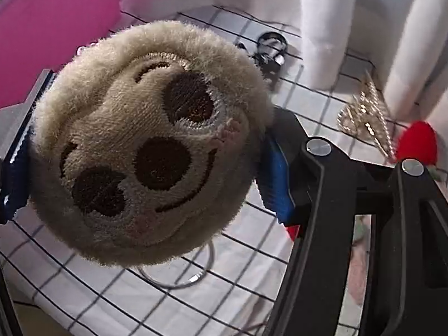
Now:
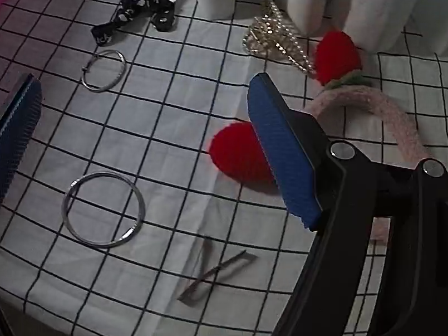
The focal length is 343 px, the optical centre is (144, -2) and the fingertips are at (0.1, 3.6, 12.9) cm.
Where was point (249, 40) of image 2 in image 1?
[344, 116]
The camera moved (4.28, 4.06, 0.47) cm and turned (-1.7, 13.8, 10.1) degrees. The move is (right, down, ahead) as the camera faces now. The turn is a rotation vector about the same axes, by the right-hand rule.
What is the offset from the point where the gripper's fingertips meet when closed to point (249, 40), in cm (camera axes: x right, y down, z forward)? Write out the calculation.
In image 1: (344, 116)
Lens distortion: too large to triangulate
Depth ≈ 35.8 cm
Right of the camera ≈ 11.5 cm
Down from the camera ≈ 4.5 cm
From the fingertips = (right, down, depth) − fingertips = (11.5, 4.5, 35.8) − (0.1, 3.6, 12.9) = (11.4, 0.9, 22.9) cm
Between the fingers? no
